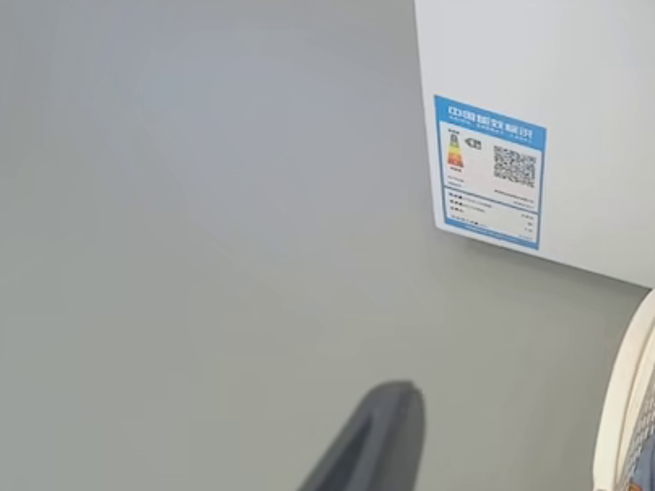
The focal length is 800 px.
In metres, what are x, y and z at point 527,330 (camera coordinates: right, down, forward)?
(0.120, 0.054, 0.500)

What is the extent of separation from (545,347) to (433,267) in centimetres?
9.3

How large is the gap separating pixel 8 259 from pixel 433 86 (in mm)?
295

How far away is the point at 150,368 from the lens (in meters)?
0.53

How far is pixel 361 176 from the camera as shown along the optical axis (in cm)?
59.2

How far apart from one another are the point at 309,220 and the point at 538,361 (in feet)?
0.61

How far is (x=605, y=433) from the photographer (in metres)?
0.30

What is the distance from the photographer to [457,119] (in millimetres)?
457

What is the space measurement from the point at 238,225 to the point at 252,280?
0.05 meters

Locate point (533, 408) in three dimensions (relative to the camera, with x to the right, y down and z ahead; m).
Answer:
(0.116, 0.097, 0.468)

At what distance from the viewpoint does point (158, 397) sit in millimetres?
515

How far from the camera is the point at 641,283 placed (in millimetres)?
486

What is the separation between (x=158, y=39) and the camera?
69.7 cm

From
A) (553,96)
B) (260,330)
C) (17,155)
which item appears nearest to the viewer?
(553,96)

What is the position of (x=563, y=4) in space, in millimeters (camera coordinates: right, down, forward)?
(103, -111, 360)

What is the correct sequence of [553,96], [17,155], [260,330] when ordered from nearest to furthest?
[553,96] < [260,330] < [17,155]

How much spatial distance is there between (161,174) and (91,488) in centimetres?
21.8

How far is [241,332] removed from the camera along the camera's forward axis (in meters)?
0.53

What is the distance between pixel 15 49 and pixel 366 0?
0.856 ft

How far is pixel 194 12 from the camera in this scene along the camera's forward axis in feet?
2.34

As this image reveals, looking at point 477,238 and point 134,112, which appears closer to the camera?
point 477,238

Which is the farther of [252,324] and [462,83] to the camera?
[252,324]
